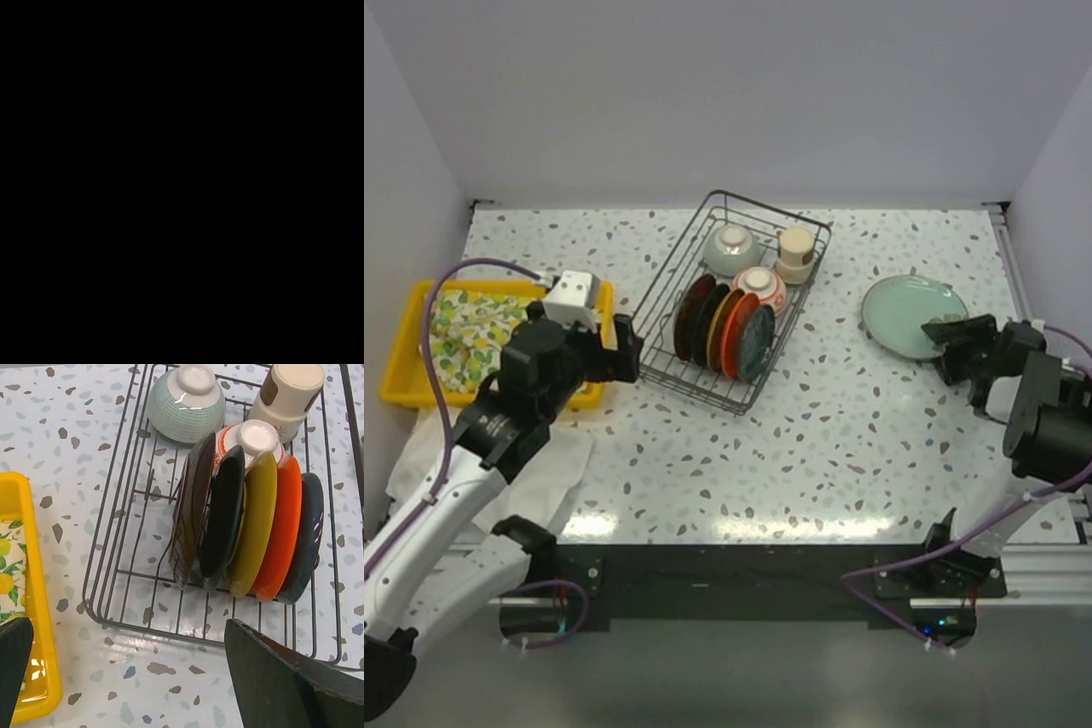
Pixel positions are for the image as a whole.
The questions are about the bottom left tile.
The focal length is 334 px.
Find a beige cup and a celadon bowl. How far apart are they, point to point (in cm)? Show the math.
Beige cup: at (287, 393), depth ≈ 39.7 cm
Celadon bowl: at (185, 400), depth ≈ 41.2 cm
Offset across the image ≈ 12.2 cm
Depth offset = 41.2 − 39.7 = 1.5 cm
Total distance = √(offset across the image² + depth offset²) = √(12.2² + 1.5²) = 12.3 cm
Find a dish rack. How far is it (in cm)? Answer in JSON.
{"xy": [133, 578], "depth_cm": 39.1}
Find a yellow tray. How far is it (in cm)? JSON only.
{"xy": [34, 586], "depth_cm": 30.9}
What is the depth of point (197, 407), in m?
0.415
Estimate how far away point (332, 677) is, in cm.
8.2
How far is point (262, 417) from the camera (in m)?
0.436
